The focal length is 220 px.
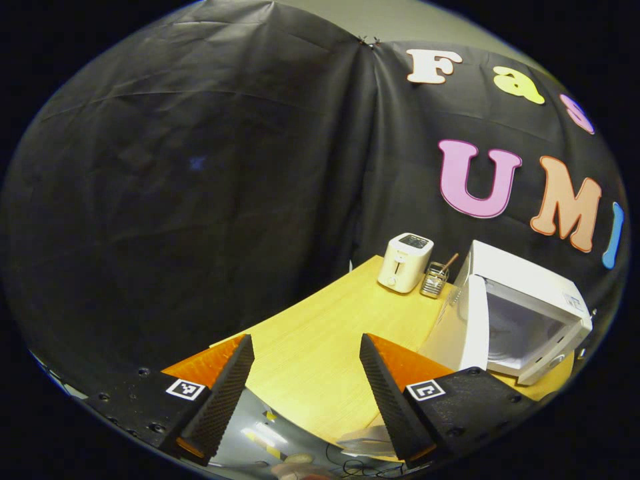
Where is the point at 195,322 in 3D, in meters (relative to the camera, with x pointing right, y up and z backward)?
(-0.345, -0.259, -0.477)

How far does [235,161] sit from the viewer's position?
1.470 ft

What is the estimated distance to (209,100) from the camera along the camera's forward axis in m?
0.337

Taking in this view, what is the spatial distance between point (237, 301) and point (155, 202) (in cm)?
38.9

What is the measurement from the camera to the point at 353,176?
2.653ft

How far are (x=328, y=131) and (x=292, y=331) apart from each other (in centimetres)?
67.6

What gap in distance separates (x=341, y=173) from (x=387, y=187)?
21.5 centimetres

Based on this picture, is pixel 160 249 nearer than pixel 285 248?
Yes

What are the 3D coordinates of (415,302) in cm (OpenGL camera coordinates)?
(28.8, -21.0, -57.2)

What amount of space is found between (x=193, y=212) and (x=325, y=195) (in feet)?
1.525

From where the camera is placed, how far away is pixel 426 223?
0.770 m

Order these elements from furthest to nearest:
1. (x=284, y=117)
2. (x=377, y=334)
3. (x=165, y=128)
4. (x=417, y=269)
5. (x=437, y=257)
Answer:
(x=437, y=257) > (x=417, y=269) > (x=284, y=117) > (x=377, y=334) > (x=165, y=128)

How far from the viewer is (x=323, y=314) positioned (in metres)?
0.487

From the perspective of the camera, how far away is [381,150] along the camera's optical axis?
80.5 centimetres

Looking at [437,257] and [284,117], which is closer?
[284,117]

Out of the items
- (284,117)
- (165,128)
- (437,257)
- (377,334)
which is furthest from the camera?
(437,257)

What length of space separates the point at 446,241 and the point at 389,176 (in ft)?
1.240

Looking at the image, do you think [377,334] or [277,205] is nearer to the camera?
[377,334]

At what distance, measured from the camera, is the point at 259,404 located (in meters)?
0.235

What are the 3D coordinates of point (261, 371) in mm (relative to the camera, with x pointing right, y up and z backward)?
(-103, -267, -304)

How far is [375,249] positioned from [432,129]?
643mm

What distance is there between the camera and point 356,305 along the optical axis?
53.8cm

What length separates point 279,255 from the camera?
0.641m
